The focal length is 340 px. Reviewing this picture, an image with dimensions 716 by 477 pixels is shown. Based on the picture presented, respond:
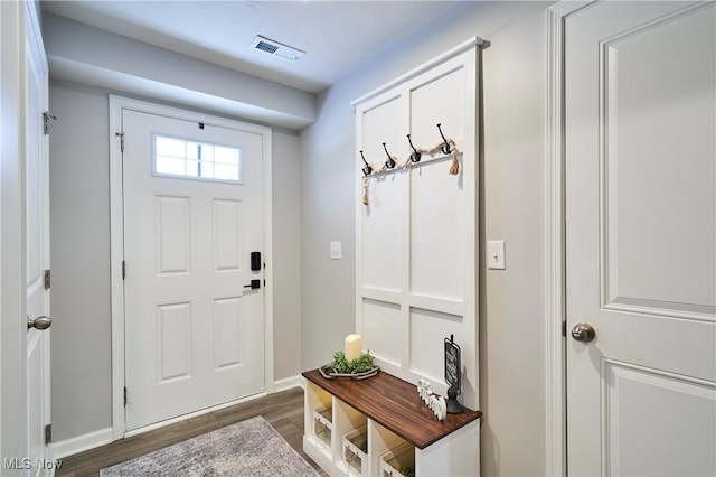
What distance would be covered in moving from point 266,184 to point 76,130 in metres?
1.24

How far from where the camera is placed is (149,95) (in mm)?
2293

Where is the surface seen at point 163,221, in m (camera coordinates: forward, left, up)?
(2.37, 1.36, 0.12)

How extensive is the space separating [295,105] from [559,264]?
219cm

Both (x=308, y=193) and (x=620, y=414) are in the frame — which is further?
(x=308, y=193)

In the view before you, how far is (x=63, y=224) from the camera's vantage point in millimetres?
2020

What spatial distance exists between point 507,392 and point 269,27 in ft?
7.39

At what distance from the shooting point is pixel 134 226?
2.26m

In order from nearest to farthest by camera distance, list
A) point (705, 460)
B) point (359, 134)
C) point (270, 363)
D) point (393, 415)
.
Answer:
point (705, 460) → point (393, 415) → point (359, 134) → point (270, 363)

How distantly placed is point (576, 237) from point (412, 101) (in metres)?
1.11

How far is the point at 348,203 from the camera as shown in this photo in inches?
96.0

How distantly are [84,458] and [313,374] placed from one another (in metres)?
1.43

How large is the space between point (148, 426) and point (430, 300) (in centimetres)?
210

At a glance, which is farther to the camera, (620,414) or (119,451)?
(119,451)

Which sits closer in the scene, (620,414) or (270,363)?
(620,414)

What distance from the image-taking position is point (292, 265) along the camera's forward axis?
9.75ft

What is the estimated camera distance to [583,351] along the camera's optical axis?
1.31 m

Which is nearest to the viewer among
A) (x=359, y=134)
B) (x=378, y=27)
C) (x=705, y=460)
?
(x=705, y=460)

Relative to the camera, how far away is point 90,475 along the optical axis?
6.08 ft

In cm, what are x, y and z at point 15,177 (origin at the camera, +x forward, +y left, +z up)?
(106, 108, 19)

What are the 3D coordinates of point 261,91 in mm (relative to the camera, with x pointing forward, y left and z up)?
(2506, 720, 1095)

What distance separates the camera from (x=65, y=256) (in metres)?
2.02

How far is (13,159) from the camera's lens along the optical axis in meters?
1.04
